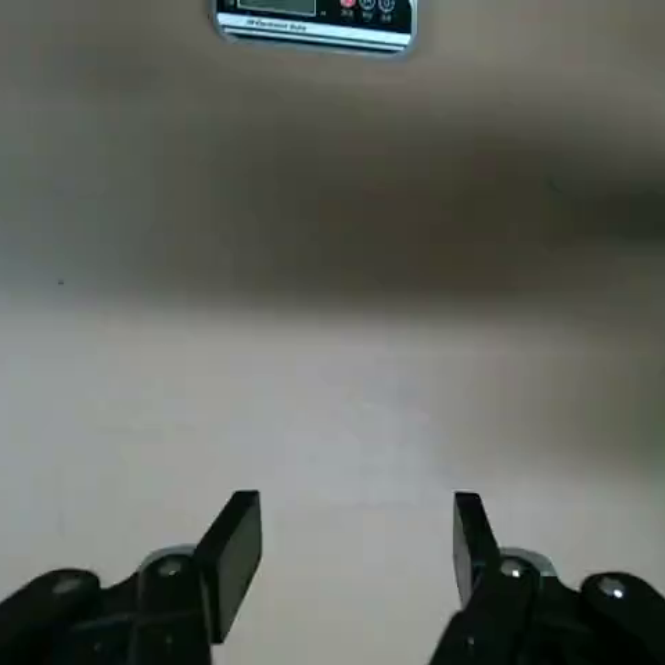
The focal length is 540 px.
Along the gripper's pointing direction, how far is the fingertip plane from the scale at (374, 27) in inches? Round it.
about 11 inches
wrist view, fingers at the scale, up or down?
up
